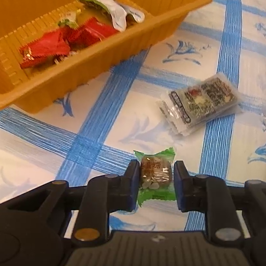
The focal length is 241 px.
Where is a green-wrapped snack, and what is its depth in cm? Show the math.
Location: (154, 175)
Opposite edges: (154, 153), (157, 200)
Size in the image = sqrt((157 - 154)^2 + (200 - 153)^2) = 47 px
Actual size ≈ 2.9 cm
Distance from the camera = focal length * actual size / size in the image = 241 * 2.9 / 47 = 14.9 cm
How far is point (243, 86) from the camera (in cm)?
27.8
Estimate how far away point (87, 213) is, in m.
0.070
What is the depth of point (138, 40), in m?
0.257
